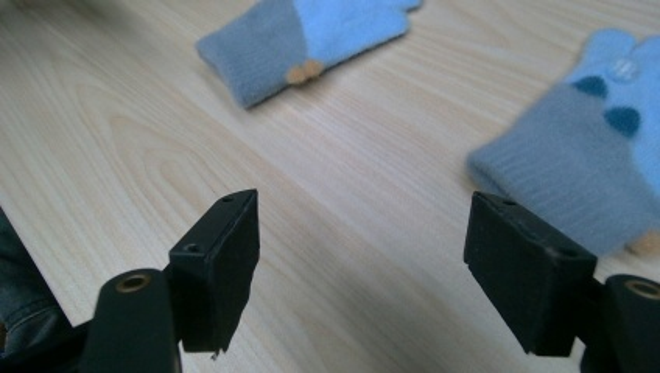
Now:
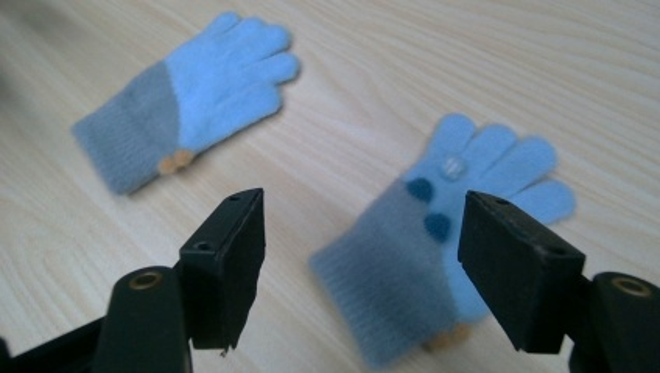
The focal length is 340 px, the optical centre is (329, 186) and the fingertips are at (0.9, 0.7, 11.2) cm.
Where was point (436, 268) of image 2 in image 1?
[627, 164]
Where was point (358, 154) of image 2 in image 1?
[499, 71]
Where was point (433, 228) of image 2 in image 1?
[619, 120]
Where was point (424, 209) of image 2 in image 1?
[601, 105]
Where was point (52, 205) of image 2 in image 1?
[168, 121]
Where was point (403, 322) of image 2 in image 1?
[595, 219]
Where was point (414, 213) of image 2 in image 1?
[590, 109]
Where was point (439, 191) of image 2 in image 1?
[613, 91]
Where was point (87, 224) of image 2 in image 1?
[206, 137]
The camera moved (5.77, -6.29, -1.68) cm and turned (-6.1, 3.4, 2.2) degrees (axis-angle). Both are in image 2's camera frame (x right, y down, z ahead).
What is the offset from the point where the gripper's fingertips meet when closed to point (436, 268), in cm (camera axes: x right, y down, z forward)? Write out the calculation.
Same point in image 1: (627, 164)
Lens distortion: small
Corrected for the turn = (627, 164) rotated by (6.1, -3.4, -2.2) degrees = (595, 118)
Parallax in x = 595 − 436 = 159 px
Pixels from centre = 595 − 329 = 266 px
Depth = (focal length × move right − pixels from centre × move ahead) ÷ parallax = (340 × 5.77 − 266 × (-1.68)) ÷ 159 = (1961.8 − (-446.88)) ÷ 159 = 2408.68 ÷ 159 = 15.1 cm
Right of the camera = (x − centre x) × depth ÷ focal length = (436 − 329) × 15.1 ÷ 340 = 4.8 cm
Down from the camera = (y − centre y) × depth ÷ focal length = (268 − 186) × 15.1 ÷ 340 = 3.6 cm
From the fingertips = (right, down, depth) − fingertips = (4.8, 3.6, 15.1) − (0.9, 0.7, 11.2) = (3.9, 2.9, 3.9) cm
Would the fingertips close on that exact spot? no
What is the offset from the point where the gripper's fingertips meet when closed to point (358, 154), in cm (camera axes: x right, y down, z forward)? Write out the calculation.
Same point in image 1: (499, 71)
Lens distortion: small
Corrected for the turn = (499, 71) rotated by (6.1, -3.4, -2.2) degrees = (476, 27)
Parallax in y = 27 − 154 = -127 px
Pixels from centre = 27 − 186 = -159 px
Depth = (focal length × move down − pixels from centre × move ahead) ÷ parallax = (340 × (-6.29) − (-159) × (-1.68)) ÷ (-127) = (-2138.6 − 267.12) ÷ (-127) = -2405.72 ÷ (-127) = 18.9 cm
Right of the camera = (x − centre x) × depth ÷ focal length = (358 − 329) × 18.9 ÷ 340 = 1.6 cm
Down from the camera = (y − centre y) × depth ÷ focal length = (154 − 186) × 18.9 ÷ 340 = -1.8 cm
From the fingertips = (right, down, depth) − fingertips = (1.6, -1.8, 18.9) − (0.9, 0.7, 11.2) = (0.7, -2.5, 7.7) cm
Would the fingertips close on that exact spot? no
